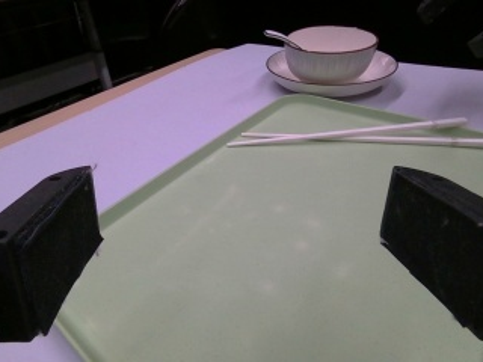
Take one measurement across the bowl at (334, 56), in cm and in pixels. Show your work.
Physical size ≈ 10.6 cm
Edge pixels: (286, 55), (373, 55)
Size in pixels = 373 - 286 = 87 px
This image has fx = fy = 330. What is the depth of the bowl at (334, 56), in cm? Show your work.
Depth = focal length · physical size / size in pixels = 330 · 10.6 / 87 = 40.2 cm
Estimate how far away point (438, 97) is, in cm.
42.9
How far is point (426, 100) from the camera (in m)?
0.425
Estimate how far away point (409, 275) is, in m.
0.213
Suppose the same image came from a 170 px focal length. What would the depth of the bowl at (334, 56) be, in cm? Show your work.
Depth = focal length · physical size / size in pixels = 170 · 10.6 / 87 = 20.7 cm
